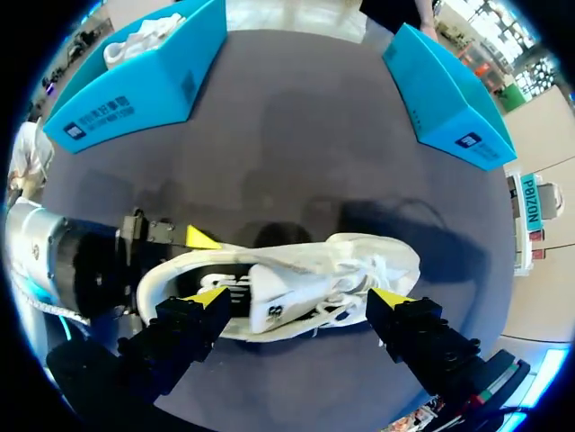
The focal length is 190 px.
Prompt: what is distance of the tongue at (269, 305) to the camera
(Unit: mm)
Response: 106 millimetres

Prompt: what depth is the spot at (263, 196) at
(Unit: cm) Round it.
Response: 23 centimetres

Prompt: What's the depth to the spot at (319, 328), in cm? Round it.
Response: 22 centimetres

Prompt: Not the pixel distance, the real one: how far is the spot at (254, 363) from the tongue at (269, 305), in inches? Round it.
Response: 7 inches

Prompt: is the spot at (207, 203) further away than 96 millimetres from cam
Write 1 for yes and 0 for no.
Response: 1

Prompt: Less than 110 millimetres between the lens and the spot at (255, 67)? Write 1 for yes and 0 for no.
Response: 0

